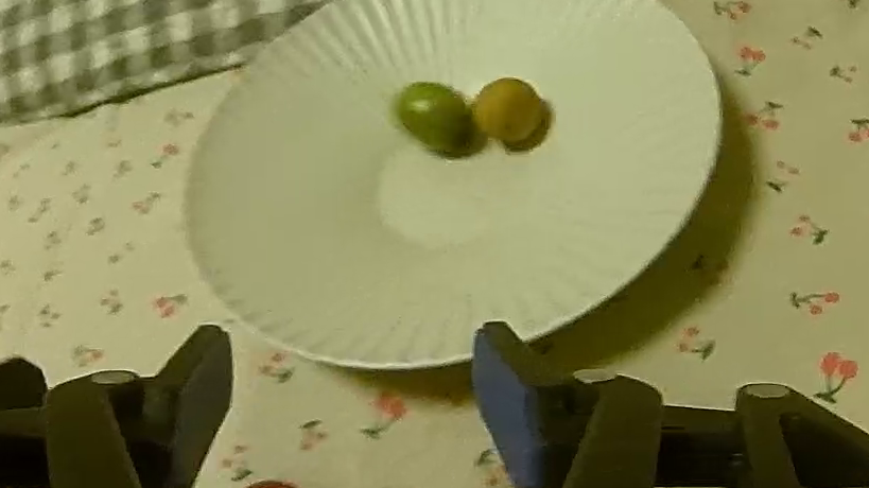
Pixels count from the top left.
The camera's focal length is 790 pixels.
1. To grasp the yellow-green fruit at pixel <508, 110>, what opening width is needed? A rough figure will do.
approx. 29 millimeters
